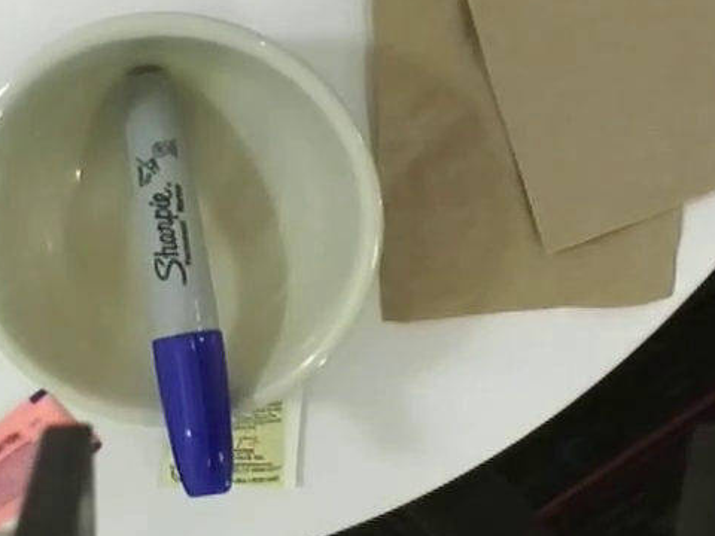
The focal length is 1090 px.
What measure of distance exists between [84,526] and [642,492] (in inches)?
49.61

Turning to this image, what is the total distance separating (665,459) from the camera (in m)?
1.305

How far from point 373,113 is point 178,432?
12.9 cm

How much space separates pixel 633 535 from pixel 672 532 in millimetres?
45

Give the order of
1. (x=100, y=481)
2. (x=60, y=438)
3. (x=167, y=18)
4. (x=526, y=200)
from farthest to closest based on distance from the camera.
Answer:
(x=100, y=481) > (x=526, y=200) > (x=167, y=18) > (x=60, y=438)

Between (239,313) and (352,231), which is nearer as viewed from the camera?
(352,231)

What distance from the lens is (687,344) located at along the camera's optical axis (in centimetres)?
125.7

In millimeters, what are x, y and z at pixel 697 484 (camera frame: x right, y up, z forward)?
(47, -31, 163)

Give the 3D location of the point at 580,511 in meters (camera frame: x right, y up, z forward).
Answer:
(0.254, -0.285, 1.312)

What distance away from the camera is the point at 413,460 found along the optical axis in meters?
0.441

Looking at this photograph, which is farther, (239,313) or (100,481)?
(100,481)

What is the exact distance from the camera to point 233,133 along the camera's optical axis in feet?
1.237

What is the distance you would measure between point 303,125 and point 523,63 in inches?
3.38

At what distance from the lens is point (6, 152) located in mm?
334

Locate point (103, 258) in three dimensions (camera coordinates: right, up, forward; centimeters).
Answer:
(-9.0, 0.4, 38.2)

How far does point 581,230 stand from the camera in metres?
0.409

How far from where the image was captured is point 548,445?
4.184 ft

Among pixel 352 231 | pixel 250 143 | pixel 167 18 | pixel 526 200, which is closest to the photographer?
pixel 167 18

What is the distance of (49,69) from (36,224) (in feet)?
0.254

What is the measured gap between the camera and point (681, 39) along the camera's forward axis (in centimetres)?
38.9

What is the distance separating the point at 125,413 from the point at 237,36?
12.6cm

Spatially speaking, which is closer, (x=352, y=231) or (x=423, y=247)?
(x=352, y=231)

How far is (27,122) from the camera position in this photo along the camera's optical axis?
13.02 inches
